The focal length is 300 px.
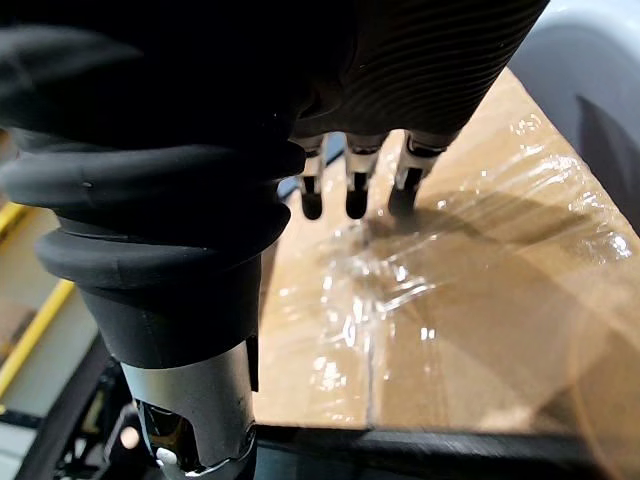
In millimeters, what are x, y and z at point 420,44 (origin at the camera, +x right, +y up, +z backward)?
(23, 45, -64)

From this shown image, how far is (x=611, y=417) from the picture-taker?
0.230ft

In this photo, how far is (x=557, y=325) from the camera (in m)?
0.085

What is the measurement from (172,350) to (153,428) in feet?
0.089

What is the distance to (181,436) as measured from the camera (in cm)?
7.9

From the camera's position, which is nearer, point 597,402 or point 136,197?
point 136,197

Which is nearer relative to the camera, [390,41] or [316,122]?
[390,41]

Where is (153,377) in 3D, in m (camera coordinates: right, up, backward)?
(-0.037, -0.029, -0.071)

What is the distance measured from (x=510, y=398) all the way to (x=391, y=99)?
0.306 ft

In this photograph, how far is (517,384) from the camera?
88mm

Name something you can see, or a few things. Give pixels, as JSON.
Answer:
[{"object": "grey bin", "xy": [589, 60]}]

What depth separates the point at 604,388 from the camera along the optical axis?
0.245 ft

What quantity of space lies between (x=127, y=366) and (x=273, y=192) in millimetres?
53

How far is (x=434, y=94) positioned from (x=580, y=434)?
9.4 centimetres

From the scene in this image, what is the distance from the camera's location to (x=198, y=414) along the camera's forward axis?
7.7 centimetres

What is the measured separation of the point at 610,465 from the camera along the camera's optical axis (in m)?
0.062

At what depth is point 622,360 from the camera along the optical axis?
74 mm
